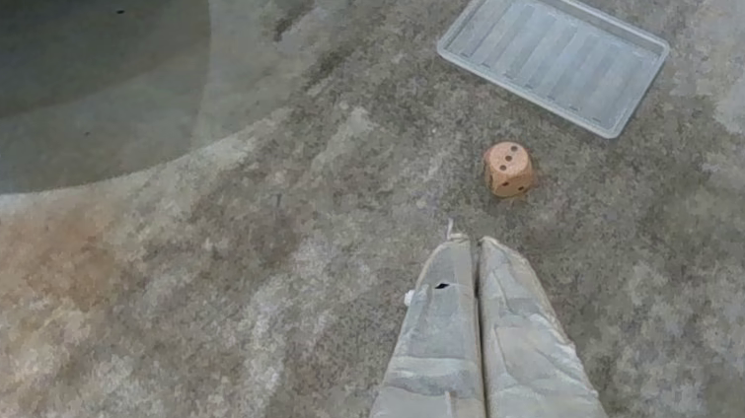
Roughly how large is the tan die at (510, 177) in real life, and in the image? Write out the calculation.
True size ≈ 6.5 cm
Edges: (503, 142), (514, 196)
Apparent size = sqrt((514 - 503)^2 + (196 - 142)^2) = 55 px
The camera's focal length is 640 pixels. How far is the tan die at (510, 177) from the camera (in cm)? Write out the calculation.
Depth = focal length * true size / apparent size = 640 * 6.5 / 55 = 75.6 cm
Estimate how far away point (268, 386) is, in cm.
69.7
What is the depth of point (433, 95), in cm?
84.5
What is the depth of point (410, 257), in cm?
75.0
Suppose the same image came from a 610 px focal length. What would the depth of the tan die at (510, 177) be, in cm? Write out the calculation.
Depth = focal length * true size / apparent size = 610 * 6.5 / 55 = 72.1 cm
